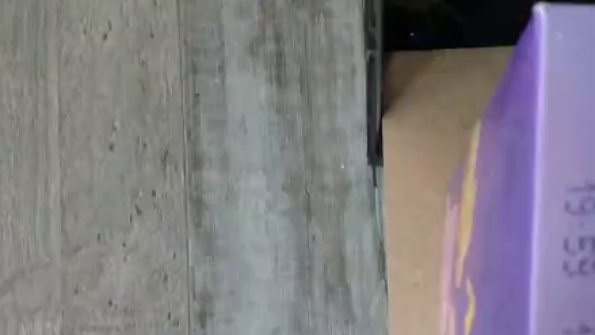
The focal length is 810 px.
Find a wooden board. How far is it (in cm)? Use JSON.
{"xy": [288, 303], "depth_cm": 37.6}
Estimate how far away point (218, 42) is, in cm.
38.4
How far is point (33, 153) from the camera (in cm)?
37.8
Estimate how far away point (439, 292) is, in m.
0.301
